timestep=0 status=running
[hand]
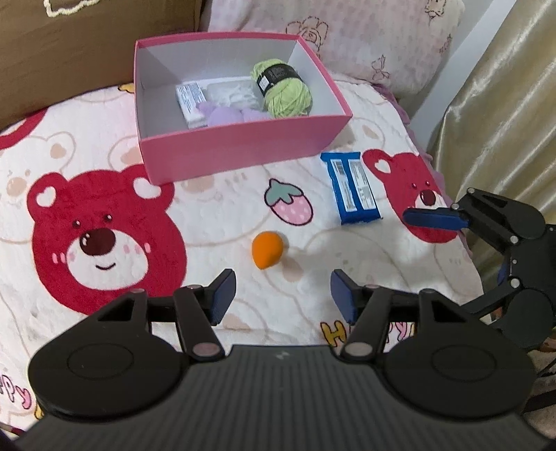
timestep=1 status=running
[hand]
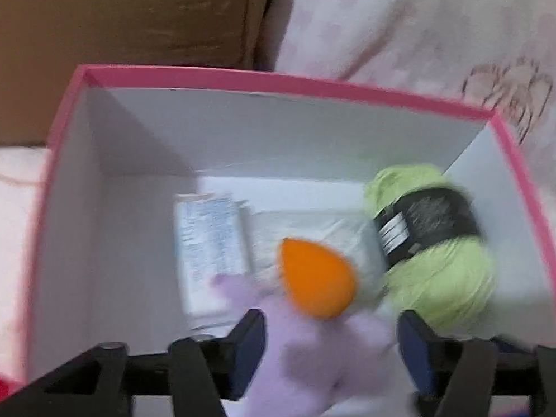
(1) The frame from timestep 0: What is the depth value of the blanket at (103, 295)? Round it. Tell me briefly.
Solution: The camera sees the blanket at (103, 295) at a depth of 0.26 m.
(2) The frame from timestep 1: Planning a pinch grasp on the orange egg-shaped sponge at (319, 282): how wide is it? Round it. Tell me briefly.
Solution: The span of the orange egg-shaped sponge at (319, 282) from edge to edge is 0.05 m.
